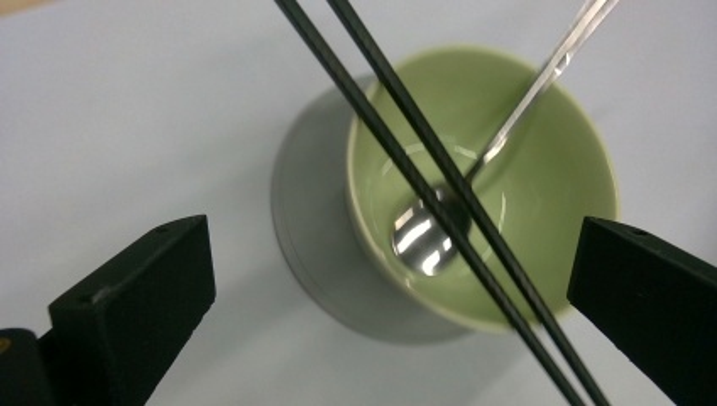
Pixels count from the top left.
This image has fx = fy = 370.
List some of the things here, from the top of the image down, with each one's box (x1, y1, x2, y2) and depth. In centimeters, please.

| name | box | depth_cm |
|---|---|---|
| silver metal spoon | [392, 0, 619, 276] | 17.4 |
| green bowl | [347, 46, 619, 332] | 18.6 |

